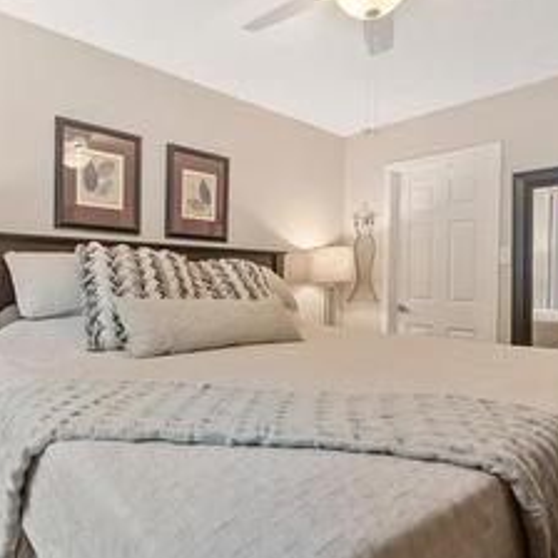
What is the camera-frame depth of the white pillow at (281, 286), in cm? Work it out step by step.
Opposite edges: (261, 266), (296, 313)
Physical span parallel to the image plane ≈ 33.2 cm
Span in the image = sqrt((296 - 261)^2 + (313 - 266)^2) = 59 px
Focal length ≈ 470 px
Depth = focal length * physical span / span in the image = 470 * 33.2 / 59 = 264.5 cm
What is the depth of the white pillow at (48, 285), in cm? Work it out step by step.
Opposite edges: (10, 283), (82, 283)
Physical span parallel to the image plane ≈ 30.0 cm
Span in the image = 82 - 10 = 72 px
Depth = focal length * physical span / span in the image = 470 * 30.0 / 72 = 195.8 cm
